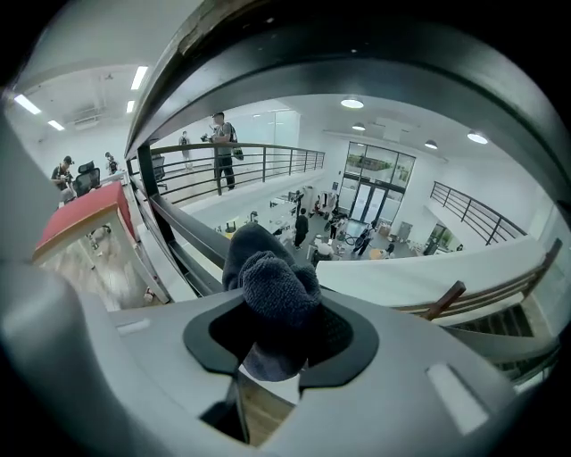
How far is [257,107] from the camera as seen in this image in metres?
4.036

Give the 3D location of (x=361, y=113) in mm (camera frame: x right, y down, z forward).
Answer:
(3142, -4465, 4073)

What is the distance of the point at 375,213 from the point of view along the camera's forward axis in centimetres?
642.9

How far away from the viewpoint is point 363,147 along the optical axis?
5376mm

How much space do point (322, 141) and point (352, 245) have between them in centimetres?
504.7

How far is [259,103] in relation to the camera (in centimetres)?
392.8

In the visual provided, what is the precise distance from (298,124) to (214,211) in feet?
12.684

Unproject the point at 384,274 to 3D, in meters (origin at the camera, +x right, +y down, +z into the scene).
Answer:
(1.276, 0.636, 1.429)

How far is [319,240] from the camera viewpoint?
426.0 cm

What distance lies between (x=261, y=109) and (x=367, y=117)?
4140mm

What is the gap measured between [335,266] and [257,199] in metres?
1.931

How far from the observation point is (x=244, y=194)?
7.664ft

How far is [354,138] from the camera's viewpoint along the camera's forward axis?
519.7 centimetres

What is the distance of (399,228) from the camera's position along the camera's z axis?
5.859m

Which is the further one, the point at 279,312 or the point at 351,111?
the point at 351,111

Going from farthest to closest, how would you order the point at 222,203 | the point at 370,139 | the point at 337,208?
the point at 337,208 → the point at 370,139 → the point at 222,203

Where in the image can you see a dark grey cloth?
(268, 278)

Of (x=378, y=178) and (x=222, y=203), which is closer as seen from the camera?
(x=222, y=203)
